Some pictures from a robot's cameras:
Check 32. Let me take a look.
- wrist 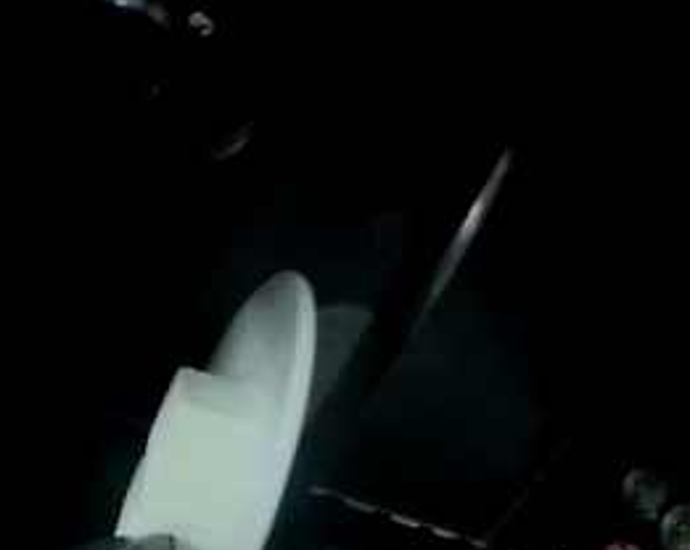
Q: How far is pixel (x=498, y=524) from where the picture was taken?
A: ~37.4 centimetres
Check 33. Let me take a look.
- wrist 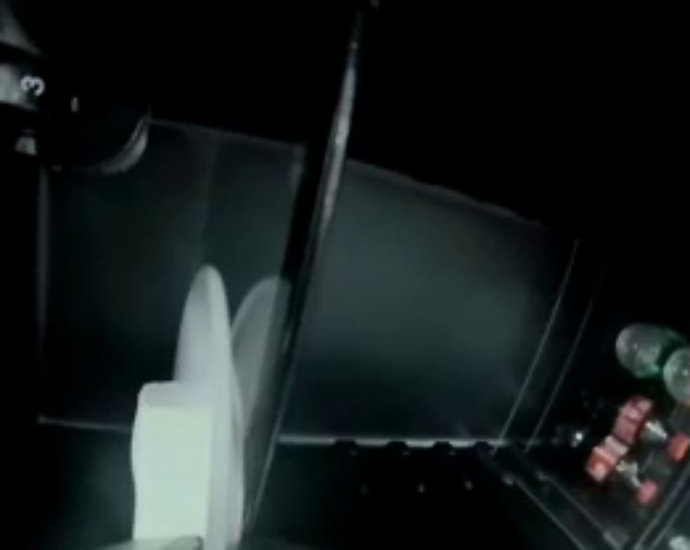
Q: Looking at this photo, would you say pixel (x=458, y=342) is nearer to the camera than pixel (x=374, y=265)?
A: no
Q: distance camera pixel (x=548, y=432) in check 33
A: ~44.5 centimetres
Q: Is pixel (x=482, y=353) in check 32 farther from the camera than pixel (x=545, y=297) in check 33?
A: no
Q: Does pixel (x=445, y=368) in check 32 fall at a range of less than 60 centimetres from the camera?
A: yes
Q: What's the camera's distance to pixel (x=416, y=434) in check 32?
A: ~34.3 centimetres
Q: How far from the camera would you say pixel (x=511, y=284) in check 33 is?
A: ~37.0 centimetres
